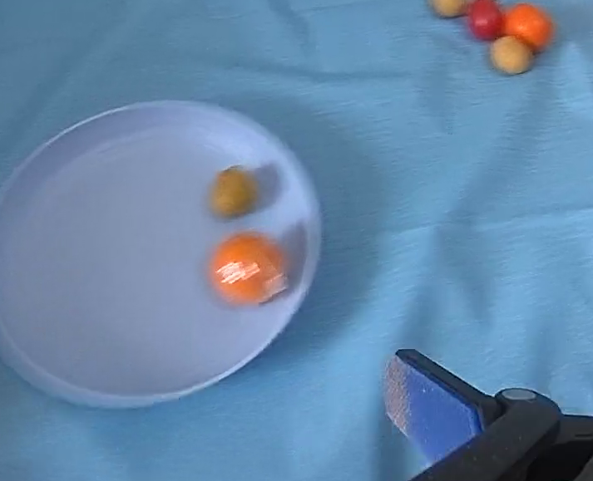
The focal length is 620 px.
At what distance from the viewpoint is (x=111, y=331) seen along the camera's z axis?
0.327m

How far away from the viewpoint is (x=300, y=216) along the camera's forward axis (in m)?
0.346

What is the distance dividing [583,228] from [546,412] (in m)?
0.295

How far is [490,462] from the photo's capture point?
0.080 metres

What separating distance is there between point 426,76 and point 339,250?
152mm

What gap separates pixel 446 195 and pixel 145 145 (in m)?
0.190

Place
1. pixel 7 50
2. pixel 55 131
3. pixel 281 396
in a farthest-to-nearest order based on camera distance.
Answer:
pixel 7 50
pixel 55 131
pixel 281 396

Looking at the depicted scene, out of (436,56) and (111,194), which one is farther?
(436,56)

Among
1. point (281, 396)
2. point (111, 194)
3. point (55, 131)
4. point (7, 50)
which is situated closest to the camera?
point (281, 396)

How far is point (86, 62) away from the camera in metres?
0.436

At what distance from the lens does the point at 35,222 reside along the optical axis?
35.5cm

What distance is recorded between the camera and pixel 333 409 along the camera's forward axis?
0.308 m

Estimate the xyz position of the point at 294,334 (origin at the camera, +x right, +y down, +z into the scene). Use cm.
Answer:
(-0.1, 5.0, 32.9)

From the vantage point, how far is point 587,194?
0.364m

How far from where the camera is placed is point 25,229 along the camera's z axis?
0.351 meters

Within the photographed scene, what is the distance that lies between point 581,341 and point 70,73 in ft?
1.292

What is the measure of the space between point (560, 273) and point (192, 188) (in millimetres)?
227

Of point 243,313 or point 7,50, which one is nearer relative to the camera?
point 243,313

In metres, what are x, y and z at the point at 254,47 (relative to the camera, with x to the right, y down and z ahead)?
(-0.029, -0.141, 0.439)

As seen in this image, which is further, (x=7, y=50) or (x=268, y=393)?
(x=7, y=50)

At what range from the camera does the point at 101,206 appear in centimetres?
36.6

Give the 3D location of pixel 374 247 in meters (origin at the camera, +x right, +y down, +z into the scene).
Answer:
(0.044, 0.004, 0.350)

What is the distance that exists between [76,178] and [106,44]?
13.5 cm
